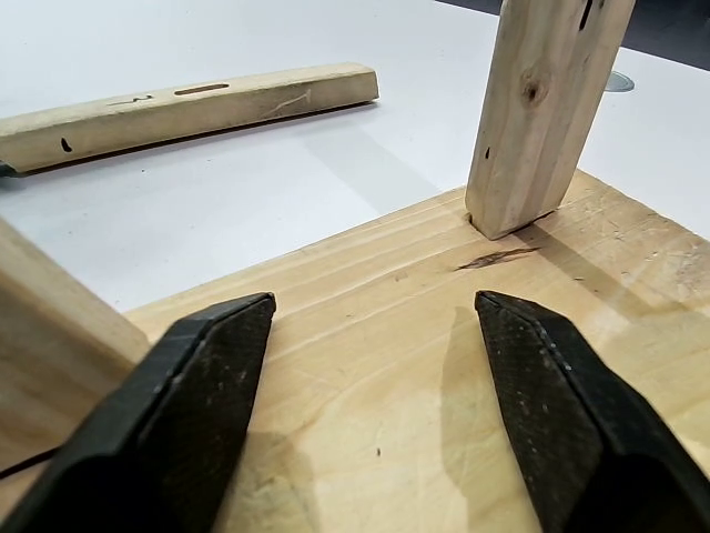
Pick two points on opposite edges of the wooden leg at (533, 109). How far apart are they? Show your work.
True size ≈ 4.1 cm
Edges: (486, 94), (590, 128)
Size in pixels = sqrt((590 - 486)^2 + (128 - 94)^2) = 109 px
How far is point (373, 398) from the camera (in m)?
0.091
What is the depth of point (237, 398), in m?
0.078
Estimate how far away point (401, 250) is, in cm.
13.2
